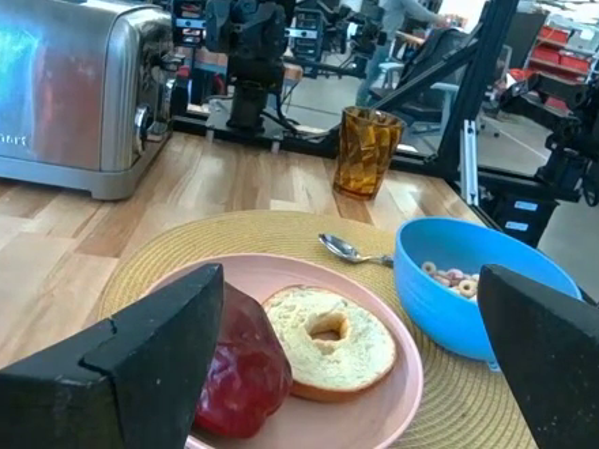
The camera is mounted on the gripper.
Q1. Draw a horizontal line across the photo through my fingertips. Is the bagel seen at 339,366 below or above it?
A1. In the photo, the bagel seen at 339,366 is below the fingertips.

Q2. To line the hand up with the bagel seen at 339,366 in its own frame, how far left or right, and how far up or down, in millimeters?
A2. It's 4 millimeters right and 140 millimeters down.

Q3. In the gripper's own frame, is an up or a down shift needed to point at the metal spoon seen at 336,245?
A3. It's down in the gripper's frame.

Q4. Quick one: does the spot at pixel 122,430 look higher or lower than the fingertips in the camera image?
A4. In the camera image, the spot at pixel 122,430 appears lower than the fingertips.

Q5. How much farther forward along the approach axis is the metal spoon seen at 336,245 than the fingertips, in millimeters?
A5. 331 millimeters forward.

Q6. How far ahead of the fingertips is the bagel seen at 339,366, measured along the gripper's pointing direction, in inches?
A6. Still 5.5 inches.

